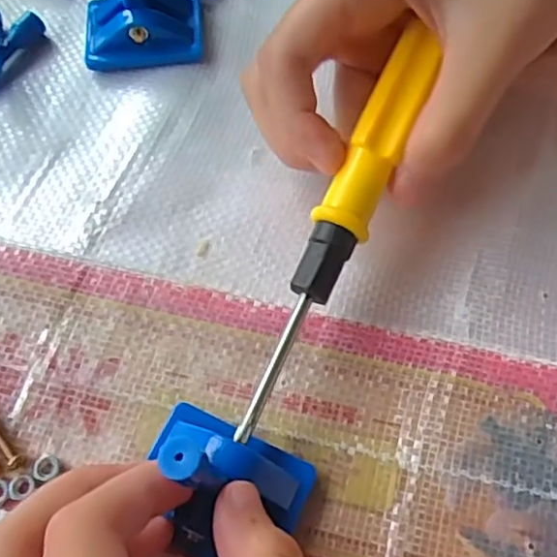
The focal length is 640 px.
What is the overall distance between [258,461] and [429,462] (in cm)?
4.9

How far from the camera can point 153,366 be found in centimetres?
19.5

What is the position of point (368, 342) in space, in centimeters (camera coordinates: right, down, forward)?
(2.7, 1.9, 19.4)

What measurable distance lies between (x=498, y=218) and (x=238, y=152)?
0.302ft

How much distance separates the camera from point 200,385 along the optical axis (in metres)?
0.19

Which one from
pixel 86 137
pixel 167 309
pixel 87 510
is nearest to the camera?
pixel 87 510

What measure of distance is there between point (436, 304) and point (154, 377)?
89 mm

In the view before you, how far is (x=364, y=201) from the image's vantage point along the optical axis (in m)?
0.18

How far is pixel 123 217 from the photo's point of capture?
214 mm

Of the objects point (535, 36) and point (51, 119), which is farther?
point (51, 119)

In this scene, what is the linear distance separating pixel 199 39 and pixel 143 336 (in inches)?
4.58

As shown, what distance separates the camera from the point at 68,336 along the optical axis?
198mm

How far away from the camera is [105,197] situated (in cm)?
21.8

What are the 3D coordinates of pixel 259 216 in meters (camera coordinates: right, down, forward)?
(-0.007, -0.021, 0.216)

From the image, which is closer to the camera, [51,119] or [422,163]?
[422,163]

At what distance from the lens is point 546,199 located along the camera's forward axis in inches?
8.50

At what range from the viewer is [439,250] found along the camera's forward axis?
0.686ft

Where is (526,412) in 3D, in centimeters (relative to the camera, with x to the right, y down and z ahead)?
(7.2, 3.9, 18.6)

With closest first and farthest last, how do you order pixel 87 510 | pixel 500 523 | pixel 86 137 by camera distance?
pixel 87 510 < pixel 500 523 < pixel 86 137

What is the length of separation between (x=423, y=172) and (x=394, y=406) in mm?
69

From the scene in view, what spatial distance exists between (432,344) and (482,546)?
0.06 metres

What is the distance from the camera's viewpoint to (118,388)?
192 millimetres

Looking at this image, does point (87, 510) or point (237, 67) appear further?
point (237, 67)
